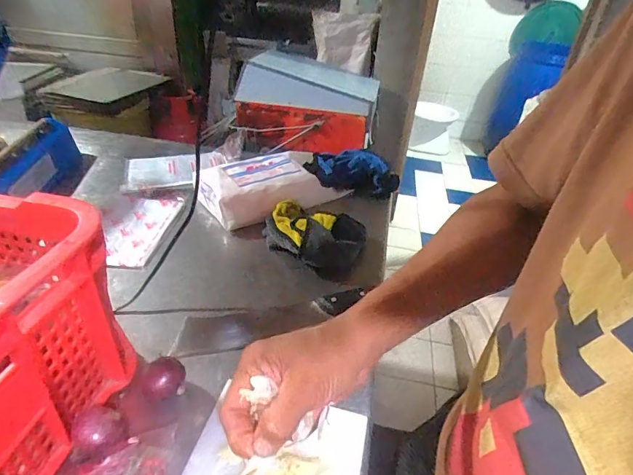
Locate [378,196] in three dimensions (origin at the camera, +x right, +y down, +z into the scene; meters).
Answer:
(0.125, -0.083, 0.820)

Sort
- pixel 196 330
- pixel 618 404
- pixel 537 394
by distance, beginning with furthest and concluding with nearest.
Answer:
pixel 196 330, pixel 537 394, pixel 618 404

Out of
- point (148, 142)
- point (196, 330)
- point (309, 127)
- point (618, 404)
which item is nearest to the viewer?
point (618, 404)

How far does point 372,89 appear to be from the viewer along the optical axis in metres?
1.522

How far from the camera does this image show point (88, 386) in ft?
1.285

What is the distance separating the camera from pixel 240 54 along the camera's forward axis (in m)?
2.018

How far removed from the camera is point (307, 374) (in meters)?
0.284

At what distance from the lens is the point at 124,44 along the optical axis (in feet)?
6.728

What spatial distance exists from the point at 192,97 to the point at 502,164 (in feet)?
6.558

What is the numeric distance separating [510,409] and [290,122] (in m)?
1.343

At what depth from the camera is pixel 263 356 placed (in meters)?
0.297

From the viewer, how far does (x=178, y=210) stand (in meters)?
0.709

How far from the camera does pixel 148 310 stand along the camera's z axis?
0.522 meters

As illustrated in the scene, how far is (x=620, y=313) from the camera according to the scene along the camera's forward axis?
204 millimetres

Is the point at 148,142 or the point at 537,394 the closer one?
the point at 537,394

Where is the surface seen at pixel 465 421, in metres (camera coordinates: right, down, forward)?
(0.114, 0.141, 0.311)

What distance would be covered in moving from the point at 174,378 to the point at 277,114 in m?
1.206

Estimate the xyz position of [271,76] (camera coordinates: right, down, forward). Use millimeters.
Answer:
(-154, -549, 1377)

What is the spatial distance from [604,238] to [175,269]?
51.7cm

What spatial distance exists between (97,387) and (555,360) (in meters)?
0.404

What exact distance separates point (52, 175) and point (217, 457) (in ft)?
2.162

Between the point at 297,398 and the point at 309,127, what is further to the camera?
the point at 309,127

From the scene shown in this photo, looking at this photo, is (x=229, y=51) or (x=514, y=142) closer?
(x=514, y=142)
